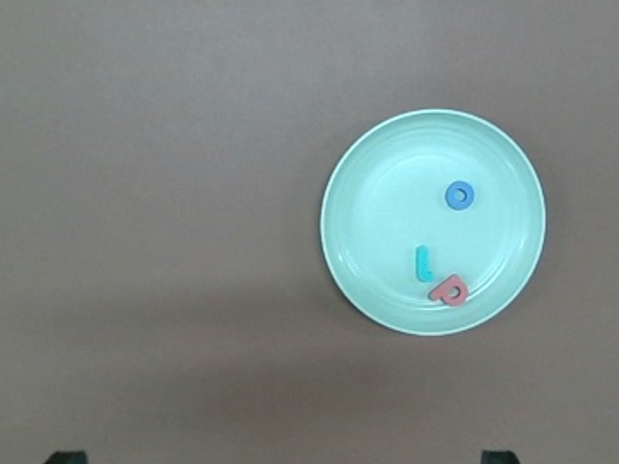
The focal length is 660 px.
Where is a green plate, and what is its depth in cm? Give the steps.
Pixel: (385, 208)
Opposite edges: (320, 222), (544, 222)
Span in pixels = 544 - 320 = 224 px
True span ≈ 19.7 cm
Depth = focal length · true span / span in pixels = 660 · 19.7 / 224 = 58.0 cm
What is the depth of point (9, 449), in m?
0.593
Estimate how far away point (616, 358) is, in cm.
62.6
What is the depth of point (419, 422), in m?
0.618
